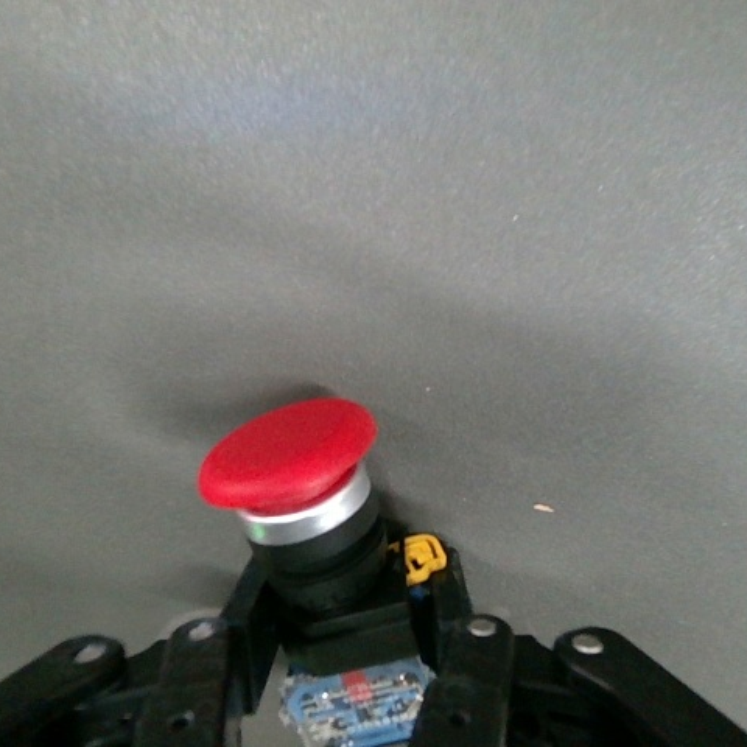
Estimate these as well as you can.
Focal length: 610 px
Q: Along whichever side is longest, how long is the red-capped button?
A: 1.5 inches
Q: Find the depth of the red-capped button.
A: 4.8 inches
